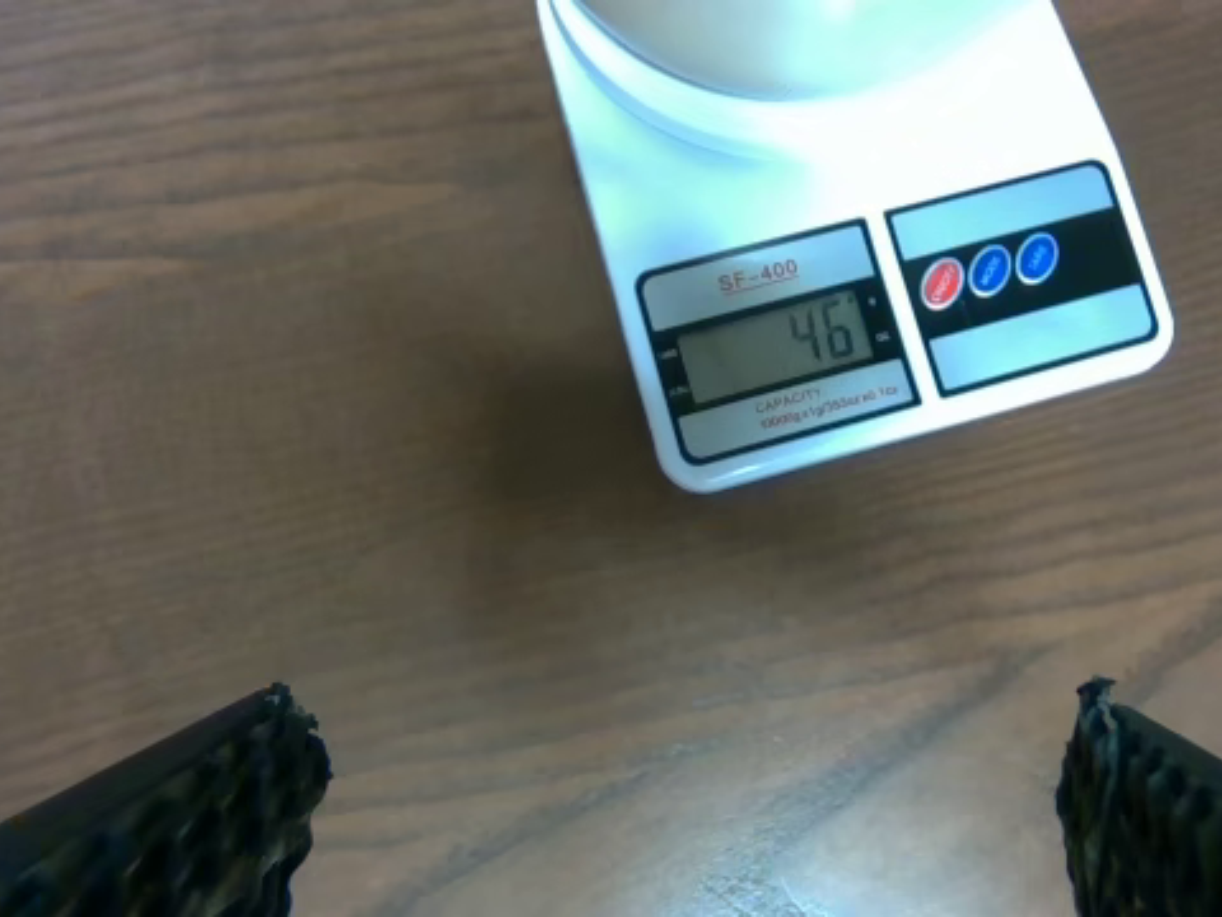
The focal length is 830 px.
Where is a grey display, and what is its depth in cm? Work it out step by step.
Position in the image: (803, 340)
Opposite edges: (685, 371), (864, 322)
Apparent size = sqrt((864 - 685)**2 + (371 - 322)**2) = 186 px
Real size ~ 5.1 cm
Depth = focal length * real size / apparent size = 830 * 5.1 / 186 = 22.8 cm
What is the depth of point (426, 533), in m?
0.23
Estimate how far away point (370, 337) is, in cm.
24.4
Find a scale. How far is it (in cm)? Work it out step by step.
Position in the image: (882, 268)
Opposite edges: (603, 252), (1100, 117)
Apparent size = sqrt((1100 - 603)**2 + (252 - 117)**2) = 515 px
Real size ~ 14.9 cm
Depth = focal length * real size / apparent size = 830 * 14.9 / 515 = 24.0 cm
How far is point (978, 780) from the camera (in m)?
0.22
